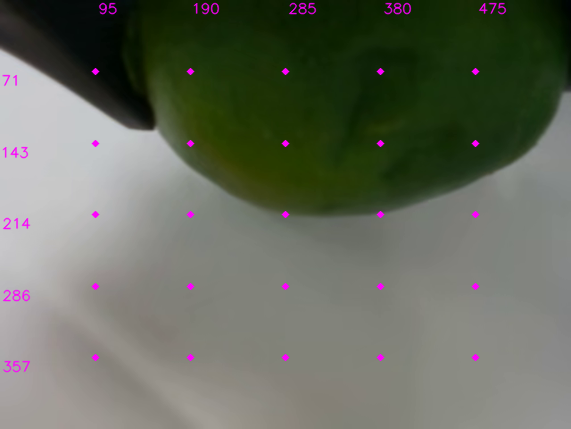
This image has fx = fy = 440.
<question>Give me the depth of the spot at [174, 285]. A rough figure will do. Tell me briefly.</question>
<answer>0.18 m or so.</answer>
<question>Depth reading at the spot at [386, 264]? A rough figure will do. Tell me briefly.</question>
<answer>Depth: 0.19 m.</answer>
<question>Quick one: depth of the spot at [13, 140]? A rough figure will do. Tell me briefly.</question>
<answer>0.17 m or so.</answer>
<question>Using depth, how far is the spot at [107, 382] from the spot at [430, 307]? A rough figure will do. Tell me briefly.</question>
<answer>It's about 0.14 m.</answer>
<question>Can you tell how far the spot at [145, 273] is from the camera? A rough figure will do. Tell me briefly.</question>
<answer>It's 0.18 m away.</answer>
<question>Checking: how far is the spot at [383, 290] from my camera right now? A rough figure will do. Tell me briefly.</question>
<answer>Somewhere near 0.19 m.</answer>
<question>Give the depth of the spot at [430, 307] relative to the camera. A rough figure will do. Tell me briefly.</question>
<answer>0.19 m from the camera.</answer>
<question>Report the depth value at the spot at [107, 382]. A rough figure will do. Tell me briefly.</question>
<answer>Maybe 0.18 m.</answer>
